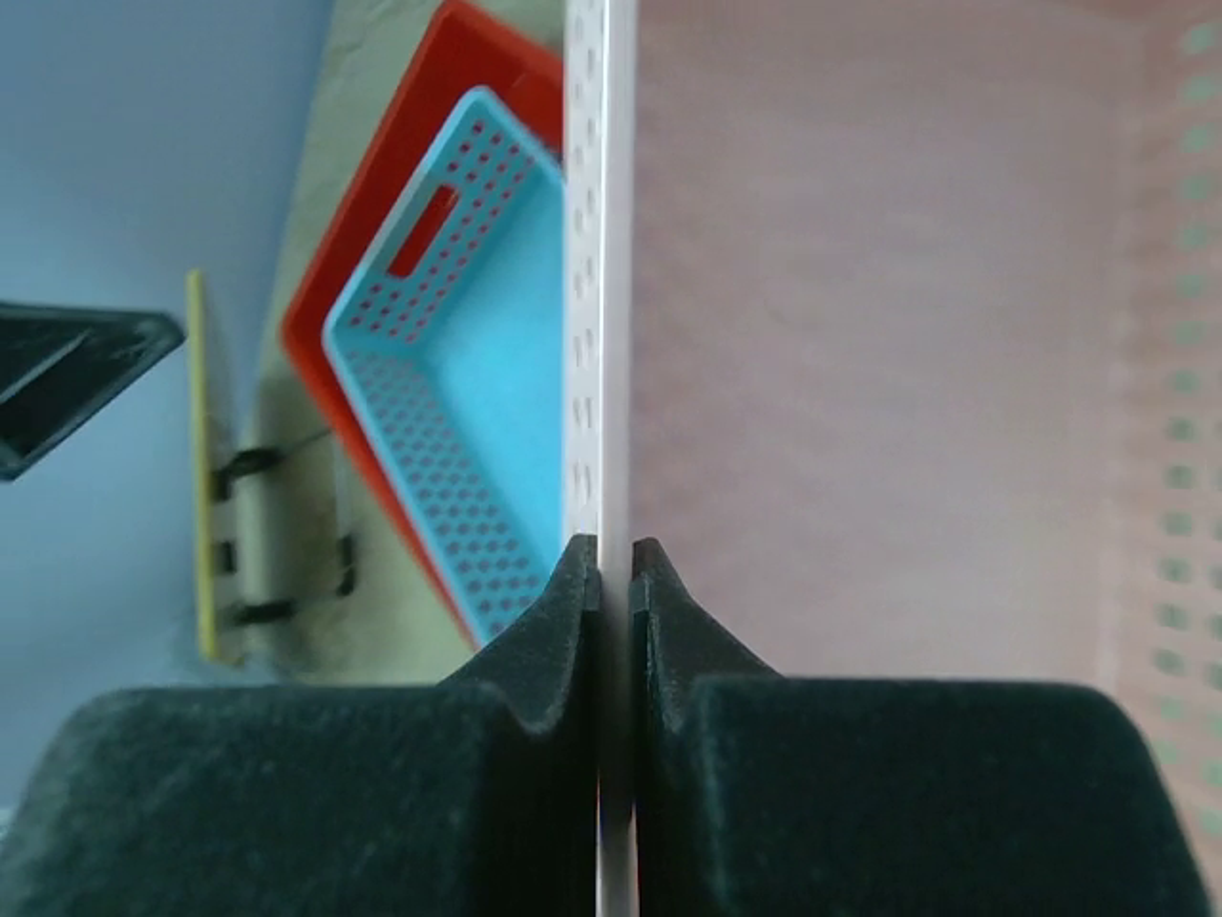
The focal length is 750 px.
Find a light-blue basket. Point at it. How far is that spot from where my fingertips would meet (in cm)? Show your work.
Where the fingertips would meet: pixel (617, 548), depth ≈ 15.0 cm
Light-blue basket: pixel (443, 344), depth ≈ 58.8 cm
Ahead = object depth − fingertip depth = 58.8 − 15.0 = 43.8 cm
Right of the fingertips ≈ -14.0 cm
Down from the fingertips ≈ -11.3 cm
Straight-line distance = √(ahead² + right² + down²) = √(43.8² + (-14.0)² + (-11.3)²) = 47.4 cm
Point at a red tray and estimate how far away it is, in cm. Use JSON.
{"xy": [468, 48], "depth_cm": 52.9}
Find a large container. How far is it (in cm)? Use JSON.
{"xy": [927, 342], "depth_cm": 22.2}
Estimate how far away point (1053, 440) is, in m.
0.23
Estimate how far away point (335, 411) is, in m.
0.55
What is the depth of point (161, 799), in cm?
3.1
